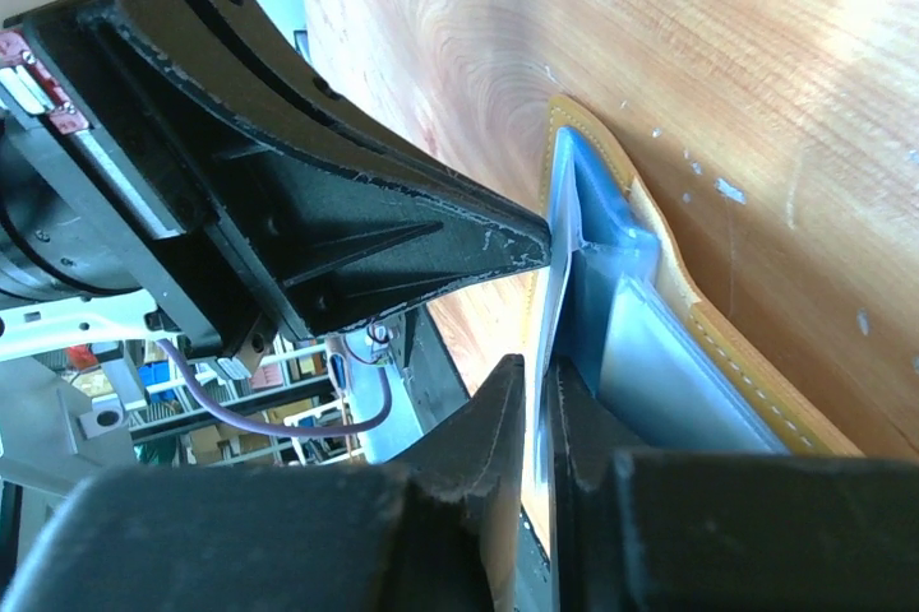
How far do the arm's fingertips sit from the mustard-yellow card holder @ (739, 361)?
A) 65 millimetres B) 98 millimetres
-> A
